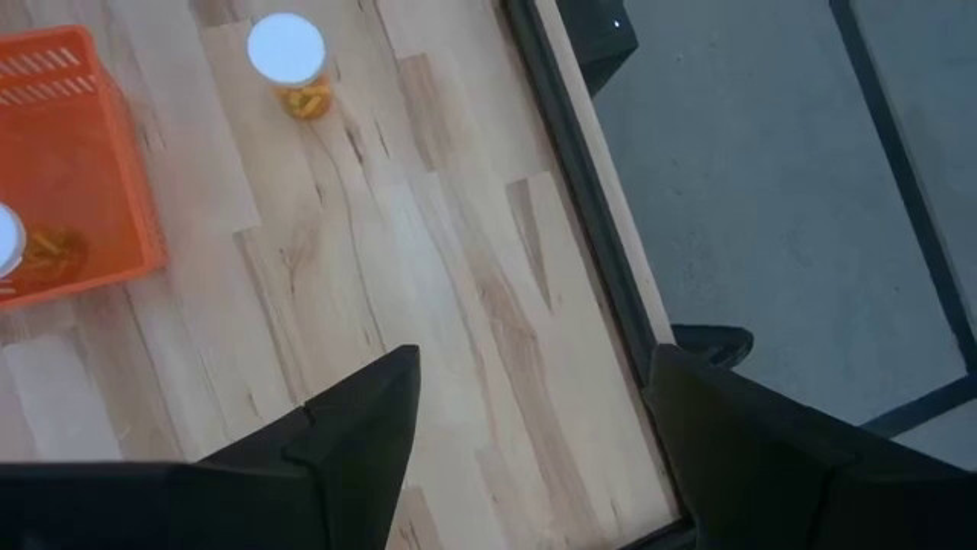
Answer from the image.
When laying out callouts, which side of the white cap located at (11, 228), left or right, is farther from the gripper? left
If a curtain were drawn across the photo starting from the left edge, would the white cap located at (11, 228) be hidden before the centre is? yes
